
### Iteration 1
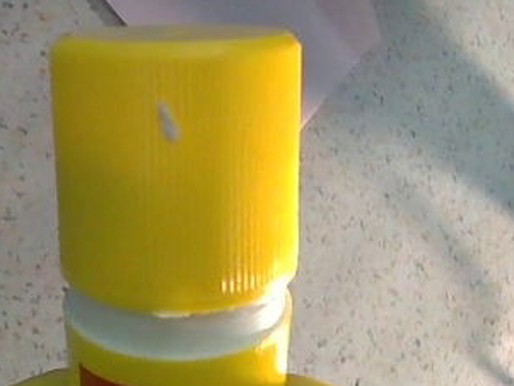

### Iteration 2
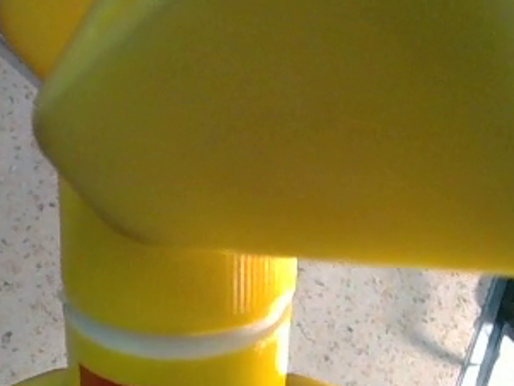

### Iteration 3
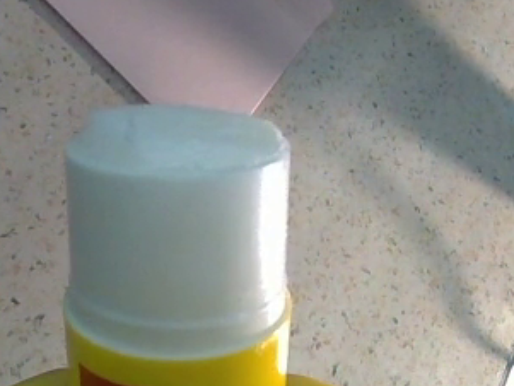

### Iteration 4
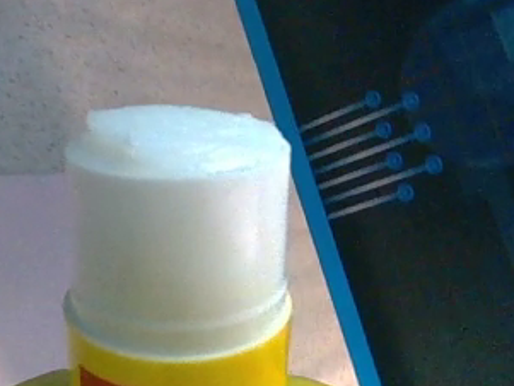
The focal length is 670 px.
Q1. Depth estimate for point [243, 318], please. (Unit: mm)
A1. Roughly 66 mm.

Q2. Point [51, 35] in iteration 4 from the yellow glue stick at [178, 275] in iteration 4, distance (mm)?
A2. Roughly 469 mm.

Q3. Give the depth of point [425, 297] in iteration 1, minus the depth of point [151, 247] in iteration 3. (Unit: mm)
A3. 318 mm.

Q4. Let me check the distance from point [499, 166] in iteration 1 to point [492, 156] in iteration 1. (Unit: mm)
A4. Roughly 8 mm.

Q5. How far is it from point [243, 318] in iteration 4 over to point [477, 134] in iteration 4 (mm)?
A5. Roughly 697 mm.

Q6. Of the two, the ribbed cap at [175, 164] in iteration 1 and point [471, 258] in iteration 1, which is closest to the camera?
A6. The ribbed cap at [175, 164] in iteration 1.

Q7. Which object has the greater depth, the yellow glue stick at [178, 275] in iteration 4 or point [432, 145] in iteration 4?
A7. Point [432, 145] in iteration 4.

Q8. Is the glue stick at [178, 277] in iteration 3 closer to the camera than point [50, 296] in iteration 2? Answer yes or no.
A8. Yes.

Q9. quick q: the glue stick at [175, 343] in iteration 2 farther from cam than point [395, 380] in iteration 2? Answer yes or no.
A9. No.

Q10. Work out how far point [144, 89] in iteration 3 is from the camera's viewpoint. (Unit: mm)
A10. Roughly 298 mm.

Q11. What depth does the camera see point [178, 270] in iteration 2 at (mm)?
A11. Roughly 63 mm.

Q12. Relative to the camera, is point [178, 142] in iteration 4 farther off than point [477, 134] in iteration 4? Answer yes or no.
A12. No.

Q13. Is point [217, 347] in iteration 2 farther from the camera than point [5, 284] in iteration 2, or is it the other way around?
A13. Point [5, 284] in iteration 2.

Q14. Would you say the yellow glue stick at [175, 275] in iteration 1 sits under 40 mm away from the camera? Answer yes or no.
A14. No.

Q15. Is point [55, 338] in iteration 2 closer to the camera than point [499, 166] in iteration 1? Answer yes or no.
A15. Yes.

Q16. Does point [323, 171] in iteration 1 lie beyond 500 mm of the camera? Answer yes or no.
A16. No.

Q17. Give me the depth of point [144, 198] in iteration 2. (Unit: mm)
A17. Roughly 57 mm.

